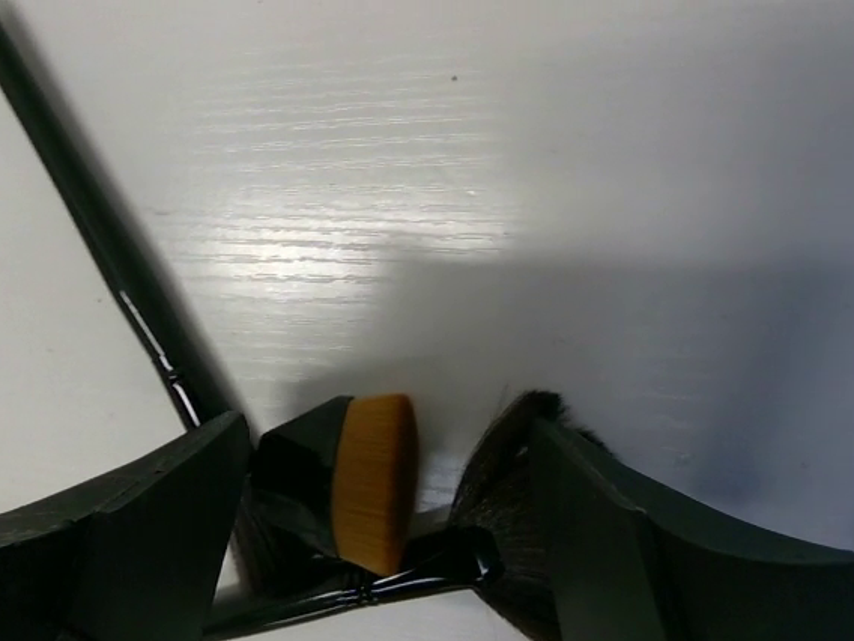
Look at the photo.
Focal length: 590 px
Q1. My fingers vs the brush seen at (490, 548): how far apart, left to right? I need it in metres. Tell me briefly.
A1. Estimate: 0.028 metres right.

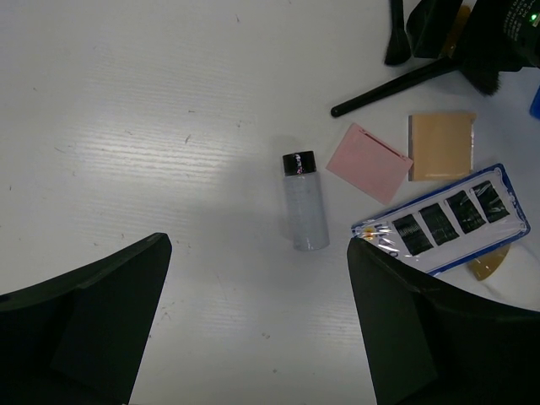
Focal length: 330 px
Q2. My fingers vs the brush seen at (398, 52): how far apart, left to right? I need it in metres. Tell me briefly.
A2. Estimate: 0.128 metres right.

